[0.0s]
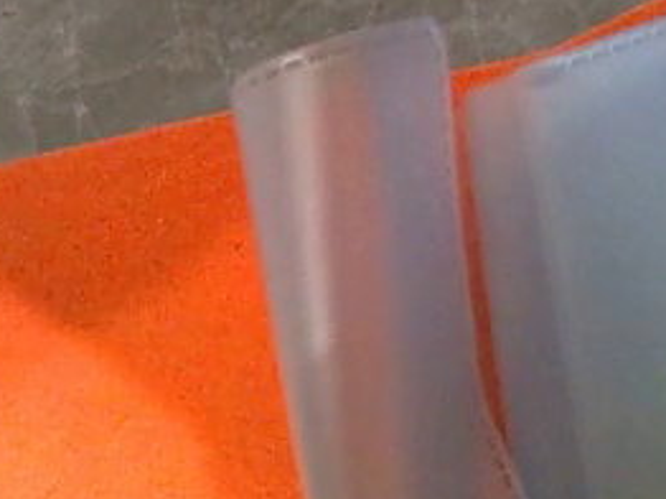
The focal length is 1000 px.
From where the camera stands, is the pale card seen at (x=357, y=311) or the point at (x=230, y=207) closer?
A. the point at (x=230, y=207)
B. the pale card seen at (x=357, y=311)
B
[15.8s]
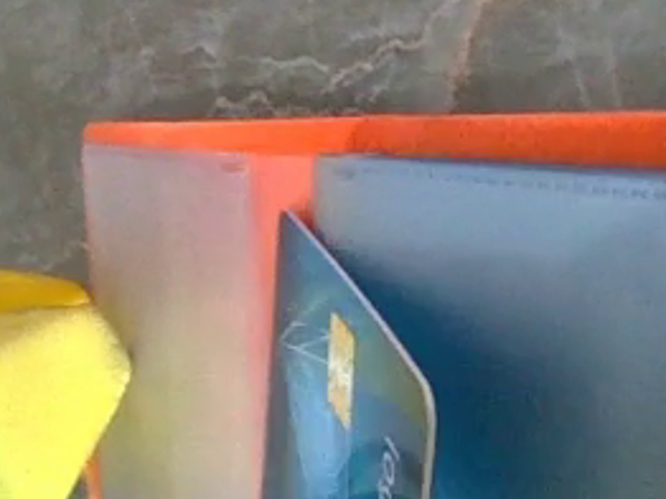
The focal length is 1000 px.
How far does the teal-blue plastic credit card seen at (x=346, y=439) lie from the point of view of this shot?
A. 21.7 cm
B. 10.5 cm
B
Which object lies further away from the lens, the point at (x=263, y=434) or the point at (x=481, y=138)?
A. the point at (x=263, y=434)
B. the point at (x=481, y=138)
A
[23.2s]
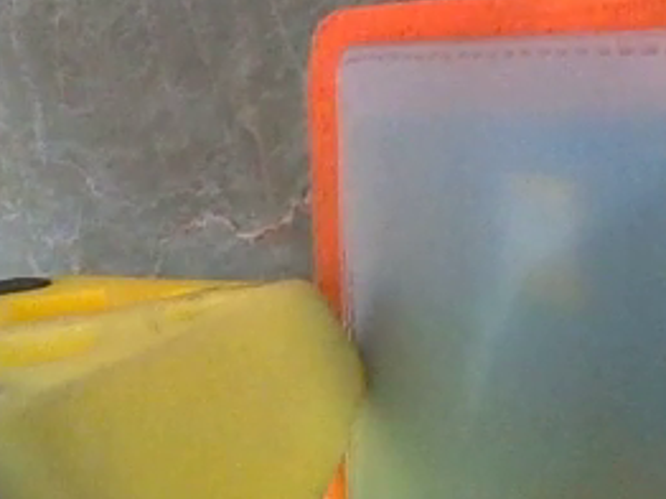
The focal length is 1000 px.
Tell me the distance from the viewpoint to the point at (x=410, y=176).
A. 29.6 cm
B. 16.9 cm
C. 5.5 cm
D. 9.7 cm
D
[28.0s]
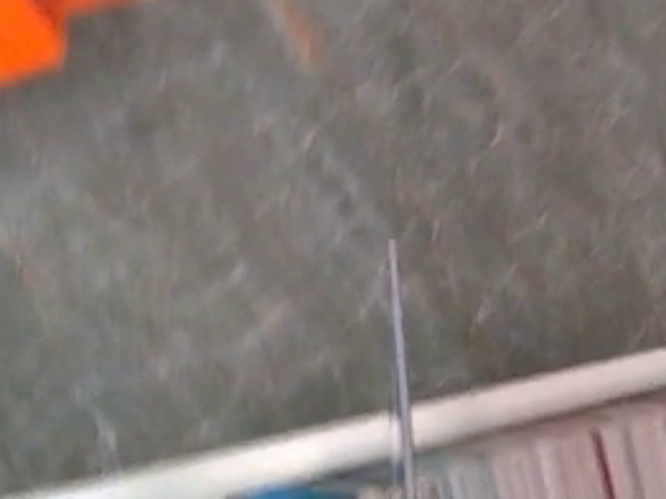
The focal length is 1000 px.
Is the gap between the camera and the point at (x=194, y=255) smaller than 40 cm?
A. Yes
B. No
A
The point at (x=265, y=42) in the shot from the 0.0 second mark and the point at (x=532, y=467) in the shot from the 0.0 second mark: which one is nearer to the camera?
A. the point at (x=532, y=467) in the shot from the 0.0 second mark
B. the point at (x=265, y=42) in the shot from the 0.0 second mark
A
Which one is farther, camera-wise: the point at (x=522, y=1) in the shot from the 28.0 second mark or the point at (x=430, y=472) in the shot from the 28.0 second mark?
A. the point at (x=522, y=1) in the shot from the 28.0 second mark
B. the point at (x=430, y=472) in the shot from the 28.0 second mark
A
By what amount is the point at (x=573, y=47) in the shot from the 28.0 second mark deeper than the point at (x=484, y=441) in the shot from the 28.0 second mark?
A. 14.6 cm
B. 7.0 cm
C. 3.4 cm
B
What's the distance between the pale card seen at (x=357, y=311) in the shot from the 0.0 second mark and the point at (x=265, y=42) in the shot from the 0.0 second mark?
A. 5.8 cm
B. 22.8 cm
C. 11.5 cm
A
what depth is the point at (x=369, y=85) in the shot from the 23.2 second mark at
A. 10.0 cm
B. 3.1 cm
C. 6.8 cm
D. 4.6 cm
A
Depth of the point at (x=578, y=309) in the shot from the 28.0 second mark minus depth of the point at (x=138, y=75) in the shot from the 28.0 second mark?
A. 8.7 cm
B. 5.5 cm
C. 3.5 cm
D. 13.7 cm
C
